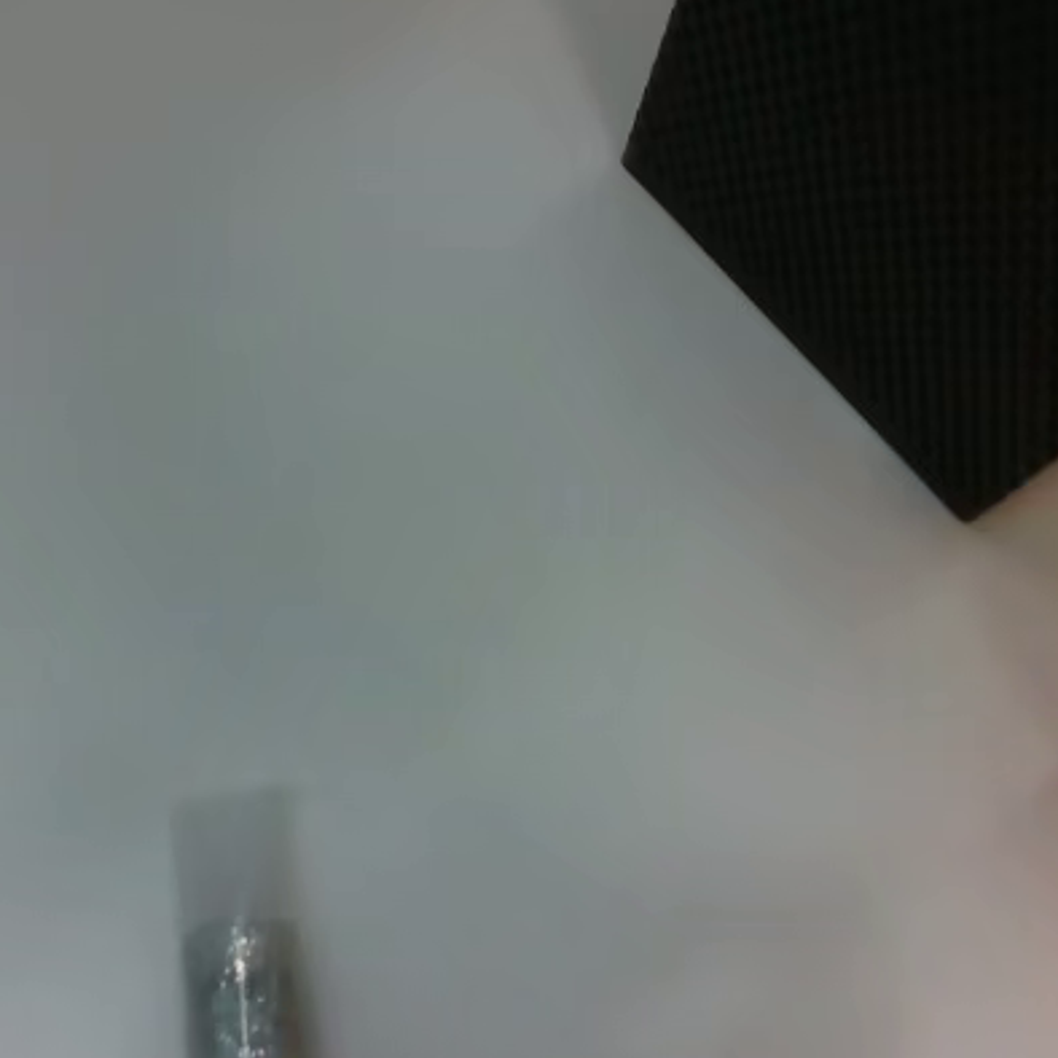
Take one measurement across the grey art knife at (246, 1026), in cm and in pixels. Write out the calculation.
Physical size ≈ 1.4 cm
Opposite edges: (190, 1031), (299, 1023)
Size in the image = √((299 − 190)² + (1031 − 1023)²) = 109 px
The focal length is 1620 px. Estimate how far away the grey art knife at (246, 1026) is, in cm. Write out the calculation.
Distance from the camera = focal length × physical size ÷ size in the image = 1620 × 1.4 ÷ 109 = 20.8 cm
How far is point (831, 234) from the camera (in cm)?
19.9
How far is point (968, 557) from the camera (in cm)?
22.1
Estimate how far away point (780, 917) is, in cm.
21.0
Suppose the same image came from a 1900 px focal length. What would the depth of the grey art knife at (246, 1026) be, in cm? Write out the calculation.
Distance from the camera = focal length × physical size ÷ size in the image = 1900 × 1.4 ÷ 109 = 24.4 cm
